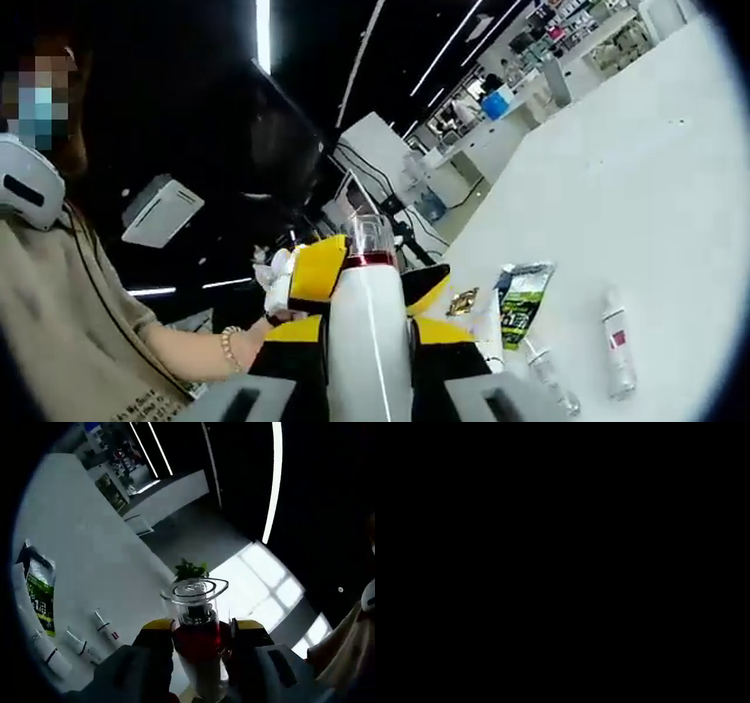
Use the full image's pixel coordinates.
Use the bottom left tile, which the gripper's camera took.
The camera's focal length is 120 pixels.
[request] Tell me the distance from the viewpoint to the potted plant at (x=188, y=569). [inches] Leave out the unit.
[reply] 41.1
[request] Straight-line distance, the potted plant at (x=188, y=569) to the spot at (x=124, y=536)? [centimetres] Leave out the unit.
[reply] 57.7
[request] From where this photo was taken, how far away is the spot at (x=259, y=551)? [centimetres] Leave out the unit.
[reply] 257.7
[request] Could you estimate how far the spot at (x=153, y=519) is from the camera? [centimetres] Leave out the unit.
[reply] 264.7
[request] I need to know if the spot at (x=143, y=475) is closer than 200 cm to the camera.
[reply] no
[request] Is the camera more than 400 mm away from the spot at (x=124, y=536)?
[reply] yes
